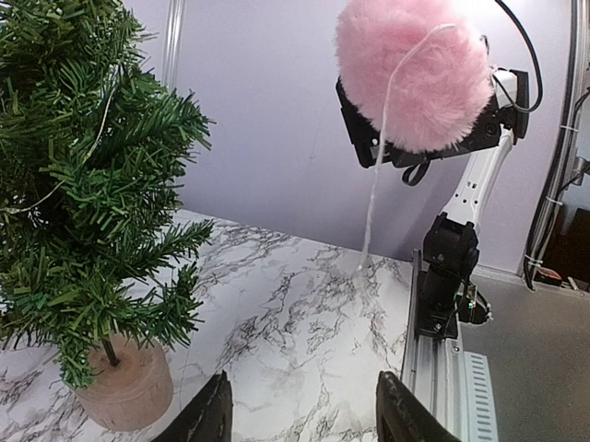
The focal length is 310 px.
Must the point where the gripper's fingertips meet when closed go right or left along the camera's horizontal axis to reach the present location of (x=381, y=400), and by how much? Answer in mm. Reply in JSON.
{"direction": "right", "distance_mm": 24}

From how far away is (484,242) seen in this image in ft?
2.08

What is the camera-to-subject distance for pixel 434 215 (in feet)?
2.16

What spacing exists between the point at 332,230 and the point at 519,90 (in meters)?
0.53

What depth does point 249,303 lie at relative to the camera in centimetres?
45.8

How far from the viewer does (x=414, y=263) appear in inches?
24.89

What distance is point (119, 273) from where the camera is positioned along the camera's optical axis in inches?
8.81

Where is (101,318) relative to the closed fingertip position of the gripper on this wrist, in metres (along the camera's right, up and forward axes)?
(-0.103, 0.006, 0.040)

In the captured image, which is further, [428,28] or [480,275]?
[480,275]

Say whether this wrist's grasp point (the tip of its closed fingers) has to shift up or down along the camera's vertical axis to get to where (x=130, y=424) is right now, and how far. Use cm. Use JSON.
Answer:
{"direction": "down", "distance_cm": 13.5}

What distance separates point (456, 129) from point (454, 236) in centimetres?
38.4

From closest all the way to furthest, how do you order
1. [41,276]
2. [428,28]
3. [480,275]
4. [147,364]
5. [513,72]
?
1. [428,28]
2. [41,276]
3. [147,364]
4. [513,72]
5. [480,275]

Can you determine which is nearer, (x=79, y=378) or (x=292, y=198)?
(x=79, y=378)

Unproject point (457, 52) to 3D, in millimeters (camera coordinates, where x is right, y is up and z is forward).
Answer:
(47, 52, 75)

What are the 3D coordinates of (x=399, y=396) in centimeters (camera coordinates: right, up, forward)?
(2.7, -4.6, 7.4)

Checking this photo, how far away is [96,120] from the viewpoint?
0.493 feet

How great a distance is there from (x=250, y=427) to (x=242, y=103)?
0.71 metres

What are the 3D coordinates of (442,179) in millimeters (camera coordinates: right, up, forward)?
(308, 105, 626)

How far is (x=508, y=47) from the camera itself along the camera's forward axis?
1.562ft

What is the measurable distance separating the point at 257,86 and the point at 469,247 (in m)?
0.60

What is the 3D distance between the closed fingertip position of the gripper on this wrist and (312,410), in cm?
24.2

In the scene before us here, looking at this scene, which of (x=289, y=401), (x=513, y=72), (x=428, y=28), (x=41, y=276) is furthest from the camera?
(x=513, y=72)

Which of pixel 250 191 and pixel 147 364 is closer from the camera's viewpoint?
pixel 147 364

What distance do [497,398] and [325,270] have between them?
37.1 cm

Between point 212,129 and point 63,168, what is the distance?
0.72 meters

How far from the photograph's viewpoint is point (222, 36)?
70.2cm

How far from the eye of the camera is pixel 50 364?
271 mm
